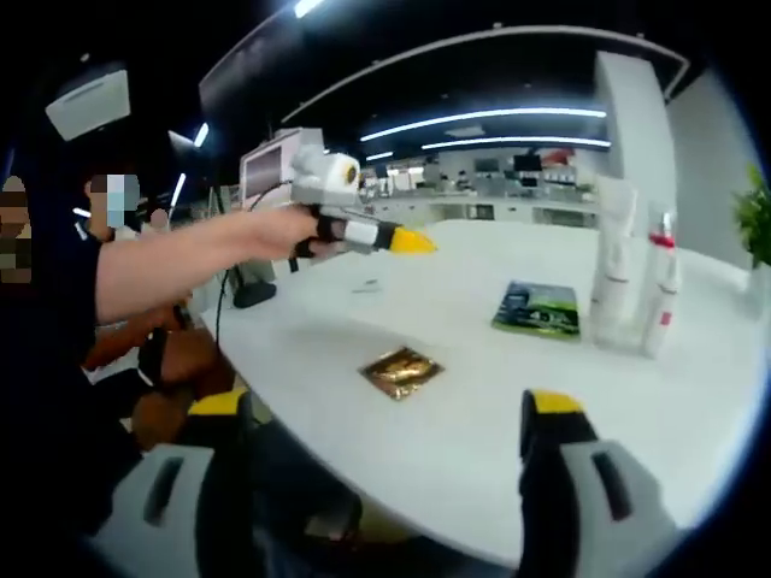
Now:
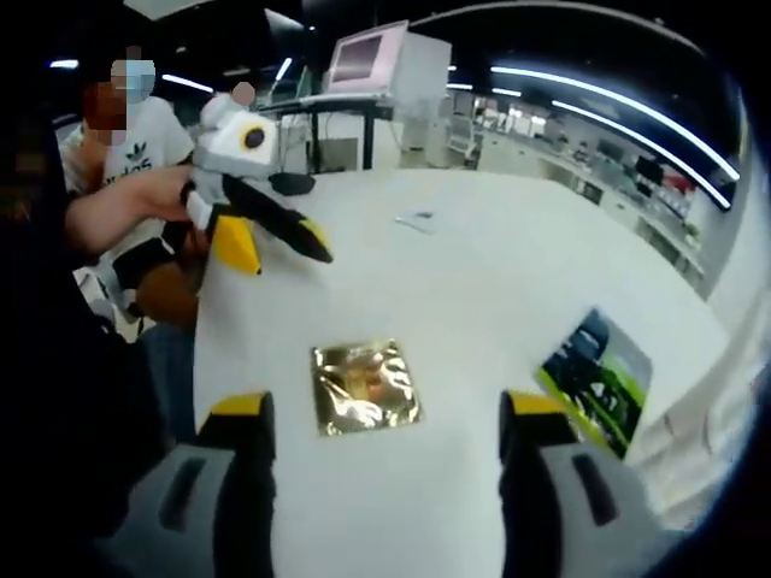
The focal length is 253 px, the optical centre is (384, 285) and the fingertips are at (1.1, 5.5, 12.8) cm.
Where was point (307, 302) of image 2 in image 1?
[333, 350]
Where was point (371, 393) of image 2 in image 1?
[410, 369]
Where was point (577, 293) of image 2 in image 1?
[496, 280]
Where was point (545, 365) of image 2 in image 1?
[494, 320]
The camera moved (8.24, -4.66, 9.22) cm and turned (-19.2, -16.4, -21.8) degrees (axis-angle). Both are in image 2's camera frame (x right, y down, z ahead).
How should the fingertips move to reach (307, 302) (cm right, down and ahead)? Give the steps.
In image 1: (333, 350)
Lens distortion: small
Corrected for the turn = (333, 350) rotated by (19.2, 16.4, 21.8) degrees = (402, 256)
Disparity in x = 402 − 307 = 95 px
Pixels from centre = 402 − 384 = 18 px
Depth = (focal length × move right − pixels from centre × move ahead) / disparity = (253 × 8.24 − 18 × 9.22) / 95 = (2084.72 − 165.96) / 95 = 1918.76 / 95 = 20.2 cm
Right of the camera ≈ -6.3 cm
Down from the camera ≈ 1.4 cm
From the fingertips = (right, down, depth) − fingertips = (-6.3, 1.4, 20.2) − (1.1, 5.5, 12.8) = (-7.4, -4.1, 7.4) cm
Between the fingers? no
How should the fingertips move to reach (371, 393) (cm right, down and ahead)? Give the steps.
In image 1: (410, 369)
Lens distortion: small
Corrected for the turn = (410, 369) rotated by (19.2, 16.4, 21.8) degrees = (464, 302)
Disparity in x = 464 − 371 = 93 px
Pixels from centre = 464 − 384 = 80 px
Depth = (focal length × move right − pixels from centre × move ahead) / disparity = (253 × 8.24 − 80 × 9.22) / 93 = (2084.72 − 737.6) / 93 = 1347.12 / 93 = 14.5 cm
Right of the camera ≈ -0.8 cm
Down from the camera ≈ 6.6 cm
From the fingertips = (right, down, depth) − fingertips = (-0.8, 6.6, 14.5) − (1.1, 5.5, 12.8) = (-1.9, 1.1, 1.7) cm
Between the fingers? no
